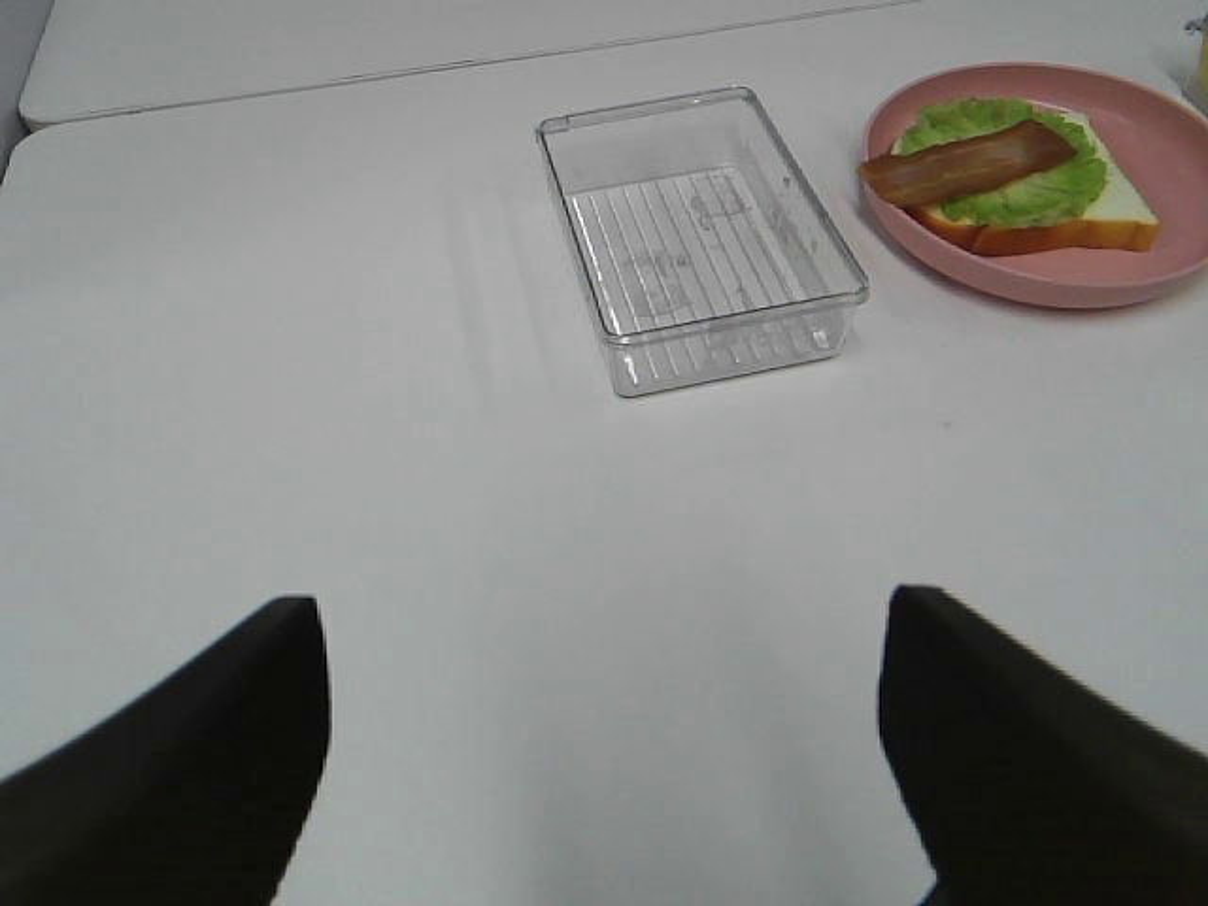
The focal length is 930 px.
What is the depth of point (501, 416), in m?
0.467
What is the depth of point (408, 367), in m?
0.491
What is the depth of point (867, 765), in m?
0.350
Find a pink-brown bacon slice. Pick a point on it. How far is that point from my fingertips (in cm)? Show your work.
Where the fingertips would meet: pixel (599, 656), depth: about 12.1 cm
Pink-brown bacon slice: pixel (963, 168), depth: about 53.1 cm
Forward = object depth - fingertip depth = 53.1 - 12.1 = 41.0 cm
Right of the fingertips: about 20.5 cm
Down from the fingertips: about -16.9 cm
Total distance = sqrt(forward^2 + right^2 + down^2) = sqrt(41.0^2 + 20.5^2 + (-16.9)^2) = 48.9 cm
